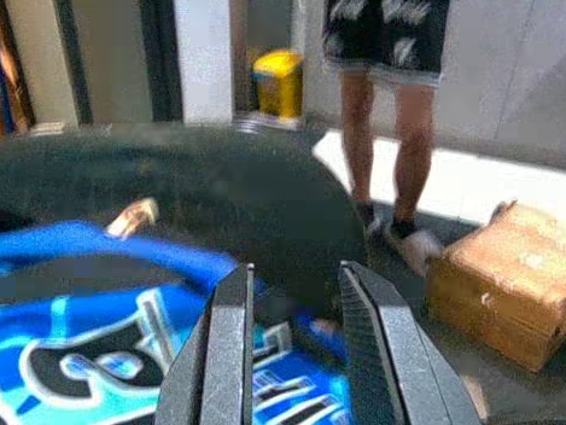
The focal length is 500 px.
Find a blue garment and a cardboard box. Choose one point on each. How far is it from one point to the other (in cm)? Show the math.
Blue garment: pixel (44, 412), depth: about 16.8 cm
Cardboard box: pixel (526, 281), depth: about 102.8 cm
Gap across the image: about 65.9 cm
Depth gap = 102.8 - 16.8 = 86.0 cm
Total distance = sqrt(gap across the image^2 + depth gap^2) = sqrt(65.9^2 + 86.0^2) = 108.3 cm
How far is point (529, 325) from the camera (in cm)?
101.2
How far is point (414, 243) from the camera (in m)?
1.373
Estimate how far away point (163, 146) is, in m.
0.443
